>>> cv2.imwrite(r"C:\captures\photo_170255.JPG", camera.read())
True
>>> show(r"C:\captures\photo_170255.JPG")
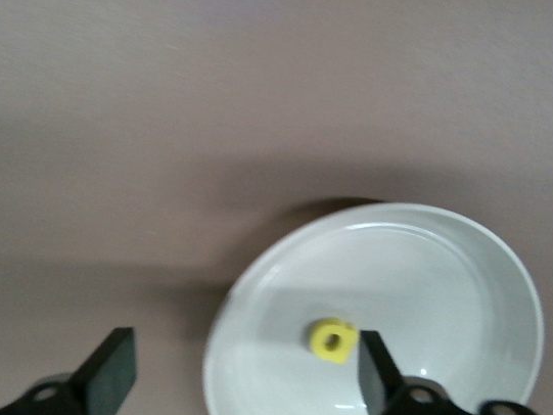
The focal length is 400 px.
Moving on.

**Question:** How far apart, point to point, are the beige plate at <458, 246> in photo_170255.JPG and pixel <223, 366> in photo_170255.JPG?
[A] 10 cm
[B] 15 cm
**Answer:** [B]

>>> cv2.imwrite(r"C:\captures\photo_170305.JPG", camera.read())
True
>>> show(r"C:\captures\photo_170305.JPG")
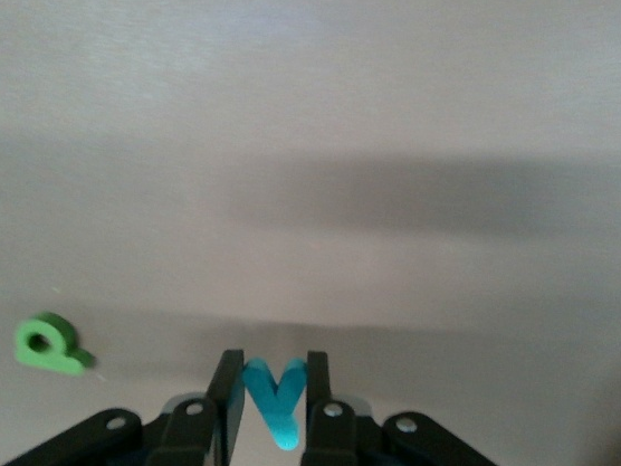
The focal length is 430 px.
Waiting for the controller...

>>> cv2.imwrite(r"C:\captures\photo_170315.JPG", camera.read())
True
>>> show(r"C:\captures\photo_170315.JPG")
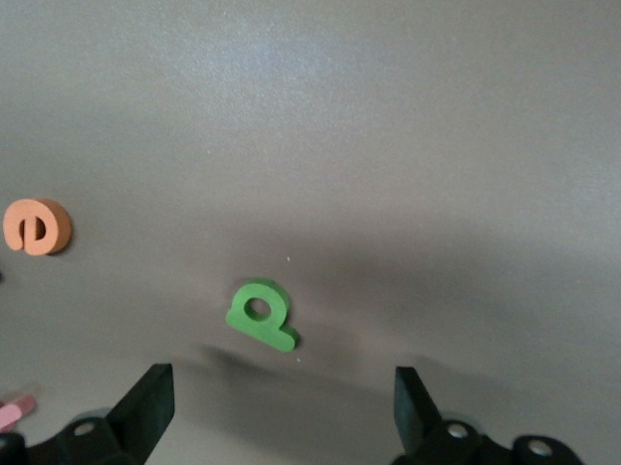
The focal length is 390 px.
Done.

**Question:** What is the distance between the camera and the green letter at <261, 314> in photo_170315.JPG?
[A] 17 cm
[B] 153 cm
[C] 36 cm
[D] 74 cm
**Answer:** [A]

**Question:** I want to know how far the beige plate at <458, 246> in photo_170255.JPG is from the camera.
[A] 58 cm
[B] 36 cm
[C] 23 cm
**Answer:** [C]

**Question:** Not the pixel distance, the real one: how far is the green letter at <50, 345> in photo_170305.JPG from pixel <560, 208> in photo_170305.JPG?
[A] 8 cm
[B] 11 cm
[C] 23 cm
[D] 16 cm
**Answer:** [C]

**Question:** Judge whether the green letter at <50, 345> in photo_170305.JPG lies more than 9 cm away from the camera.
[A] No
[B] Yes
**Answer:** [B]

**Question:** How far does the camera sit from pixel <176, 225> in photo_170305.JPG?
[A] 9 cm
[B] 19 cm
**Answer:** [B]

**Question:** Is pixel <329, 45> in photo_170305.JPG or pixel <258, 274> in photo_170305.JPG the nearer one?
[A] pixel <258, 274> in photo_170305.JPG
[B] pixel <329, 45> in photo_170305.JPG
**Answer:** [B]

